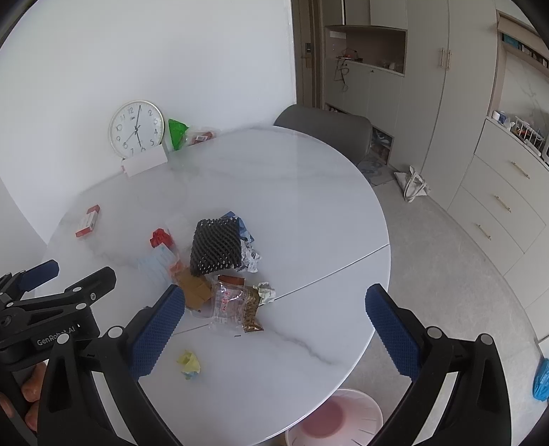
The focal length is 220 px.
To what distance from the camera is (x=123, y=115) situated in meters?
0.65

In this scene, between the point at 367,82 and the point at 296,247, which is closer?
the point at 296,247

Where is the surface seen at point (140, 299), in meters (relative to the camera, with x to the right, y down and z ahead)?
(-0.298, 0.170, 0.399)

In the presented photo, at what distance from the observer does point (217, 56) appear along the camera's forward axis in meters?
0.68

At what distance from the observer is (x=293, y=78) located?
0.88 m

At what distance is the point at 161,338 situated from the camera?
0.266 feet

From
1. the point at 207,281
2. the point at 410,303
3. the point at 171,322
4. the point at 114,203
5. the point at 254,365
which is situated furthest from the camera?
the point at 410,303

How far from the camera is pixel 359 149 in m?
0.79

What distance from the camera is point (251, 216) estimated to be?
0.55 meters

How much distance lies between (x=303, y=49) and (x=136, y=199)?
266.8 centimetres

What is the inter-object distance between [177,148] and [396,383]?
155.5 centimetres

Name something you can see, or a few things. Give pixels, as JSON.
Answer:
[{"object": "pink-and-white bin", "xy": [333, 422]}]

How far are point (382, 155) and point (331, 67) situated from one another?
1230mm

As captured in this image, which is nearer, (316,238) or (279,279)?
(279,279)

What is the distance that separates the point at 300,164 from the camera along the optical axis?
0.70 metres

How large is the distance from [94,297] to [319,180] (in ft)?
2.02

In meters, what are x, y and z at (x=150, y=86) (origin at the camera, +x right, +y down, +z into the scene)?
(-0.491, -0.547, 0.638)

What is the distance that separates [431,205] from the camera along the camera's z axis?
1.55 m
